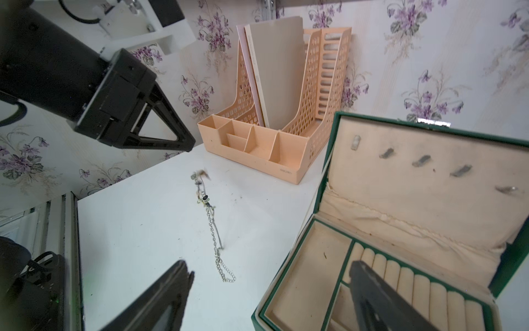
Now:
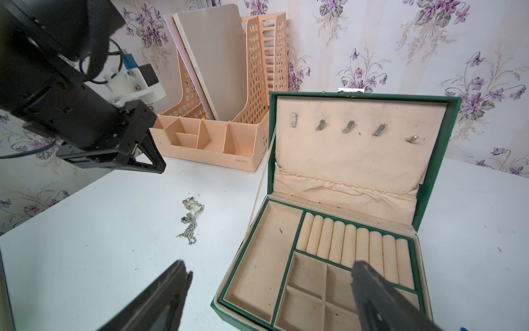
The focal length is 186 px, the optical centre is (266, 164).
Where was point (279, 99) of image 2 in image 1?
[343, 119]
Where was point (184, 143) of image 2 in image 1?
[233, 144]
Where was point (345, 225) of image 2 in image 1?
[401, 267]
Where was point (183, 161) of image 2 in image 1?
[229, 162]
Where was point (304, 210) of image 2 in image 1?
[353, 239]
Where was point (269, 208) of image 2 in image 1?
[314, 229]
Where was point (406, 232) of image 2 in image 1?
[481, 295]
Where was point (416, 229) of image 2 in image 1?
[494, 295]
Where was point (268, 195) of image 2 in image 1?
[314, 214]
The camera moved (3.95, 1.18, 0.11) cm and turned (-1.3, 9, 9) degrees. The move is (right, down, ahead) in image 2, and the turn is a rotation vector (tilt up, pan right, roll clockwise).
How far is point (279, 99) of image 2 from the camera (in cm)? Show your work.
Same point in image 1: (343, 119)
Lens distortion: small
Without the rotation = (343, 119) rotated by (1.3, -9, -9) degrees = (303, 108)
Shift in x = 303 − 279 = 24 px
Pixels from centre = 303 − 266 = 37 px
Depth = (focal length × move right − pixels from centre × move ahead) / shift = (186 × 3.95 − 37 × 0.11) / 24 = (734.7 − 4.07) / 24 = 730.63 / 24 = 30.4 cm
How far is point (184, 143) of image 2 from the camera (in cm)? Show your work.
Same point in image 1: (233, 144)
Lens distortion: small
Without the rotation = (233, 144) rotated by (1.3, -9, -9) degrees = (198, 147)
Shift in x = 198 − 184 = 14 px
Pixels from centre = 198 − 266 = -68 px
Depth = (focal length × move right − pixels from centre × move ahead) / shift = (186 × 3.95 − (-68) × 0.11) / 14 = (734.7 − (-7.48)) / 14 = 742.18 / 14 = 53.0 cm
